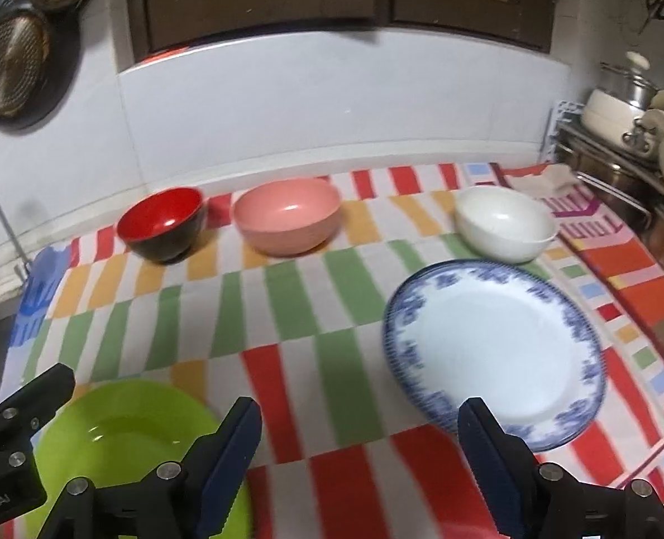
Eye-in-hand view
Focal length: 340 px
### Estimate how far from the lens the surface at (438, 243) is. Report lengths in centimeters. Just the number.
37.8

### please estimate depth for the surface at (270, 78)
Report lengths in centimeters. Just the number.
40.0

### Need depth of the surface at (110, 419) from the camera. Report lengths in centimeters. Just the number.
21.1

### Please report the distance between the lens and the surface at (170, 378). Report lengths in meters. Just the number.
0.257

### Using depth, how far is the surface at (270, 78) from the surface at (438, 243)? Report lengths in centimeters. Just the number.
30.3

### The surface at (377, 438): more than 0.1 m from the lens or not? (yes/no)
yes

